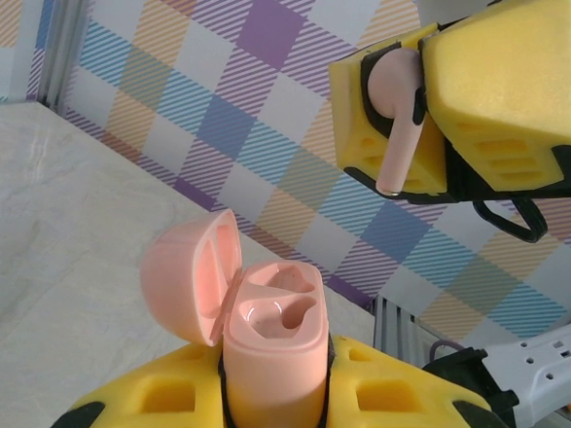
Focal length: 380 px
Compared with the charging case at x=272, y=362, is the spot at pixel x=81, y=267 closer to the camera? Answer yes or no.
No
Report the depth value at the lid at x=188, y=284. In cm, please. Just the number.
6
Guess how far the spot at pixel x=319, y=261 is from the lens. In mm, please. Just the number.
722
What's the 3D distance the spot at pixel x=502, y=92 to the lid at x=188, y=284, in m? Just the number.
0.07
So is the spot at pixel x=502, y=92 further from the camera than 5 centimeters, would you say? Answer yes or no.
Yes
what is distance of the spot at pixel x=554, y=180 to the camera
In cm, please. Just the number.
11
